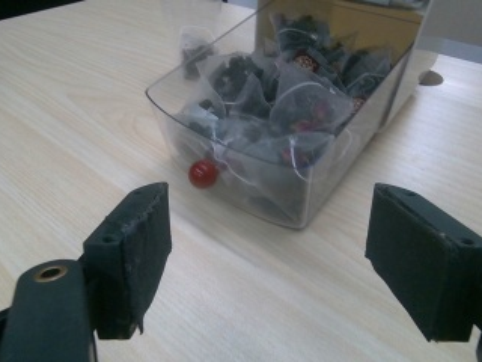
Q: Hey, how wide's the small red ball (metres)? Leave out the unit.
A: 0.017
